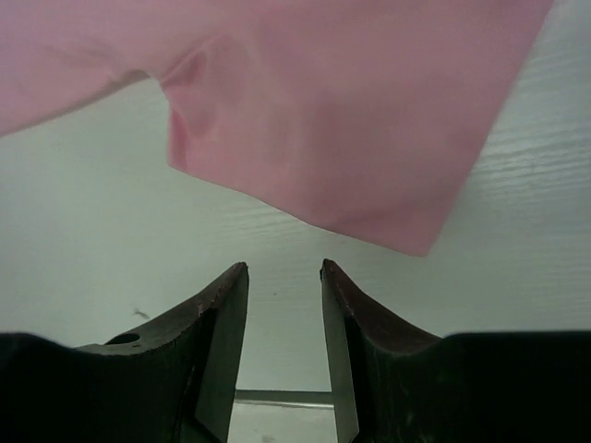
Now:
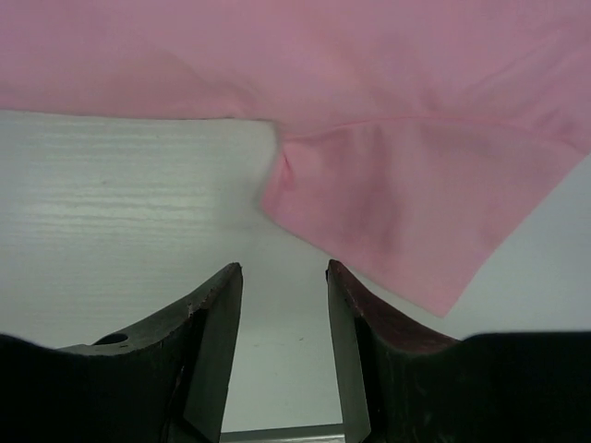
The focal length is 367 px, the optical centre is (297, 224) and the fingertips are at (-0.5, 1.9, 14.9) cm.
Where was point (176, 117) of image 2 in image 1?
[74, 104]
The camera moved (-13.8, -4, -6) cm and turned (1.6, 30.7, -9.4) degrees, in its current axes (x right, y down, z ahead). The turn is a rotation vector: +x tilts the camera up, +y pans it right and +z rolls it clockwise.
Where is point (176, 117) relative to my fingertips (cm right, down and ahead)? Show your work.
Match in image 1: (74, 104)
Lens distortion: small
Corrected for the turn = (74, 104) rotated by (-1.6, -30.7, 9.4) degrees = (-326, -55)
Shift in x = -326 - 176 = -502 px
Pixels from centre = -326 - 297 = -623 px
Depth = (focal length * move right - pixels from centre * move ahead) / shift = (367 * (-13.8) - (-623) * (-6)) / (-502) = (-5064.6 - 3738) / (-502) = -8802.6 / (-502) = 17.5 cm
Right of the camera = (x - centre x) * depth / focal length = (176 - 297) * 17.5 / 367 = -5.8 cm
Down from the camera = (y - centre y) * depth / focal length = (117 - 224) * 17.5 / 367 = -5.1 cm
Offset = (right, down, depth) - fingertips = (-5.8, -5.1, 17.5) - (-0.5, 1.9, 14.9) = (-5.3, -7.0, 2.6) cm
Would the fingertips close on that exact spot? no
